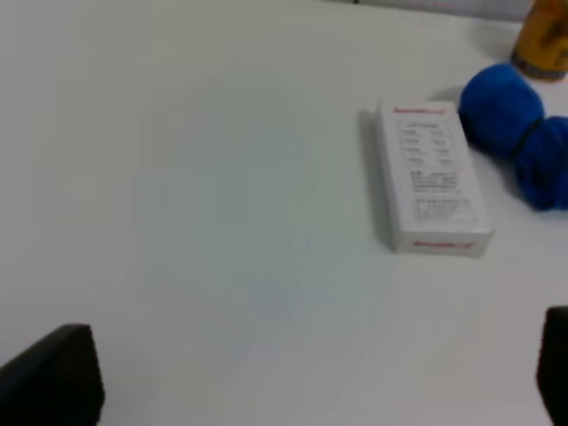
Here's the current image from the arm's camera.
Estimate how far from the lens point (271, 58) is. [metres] ~0.582 metres
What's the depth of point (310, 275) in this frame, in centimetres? ~43.5 centimetres
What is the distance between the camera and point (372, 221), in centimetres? ~47.2 centimetres
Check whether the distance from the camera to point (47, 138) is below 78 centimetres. yep
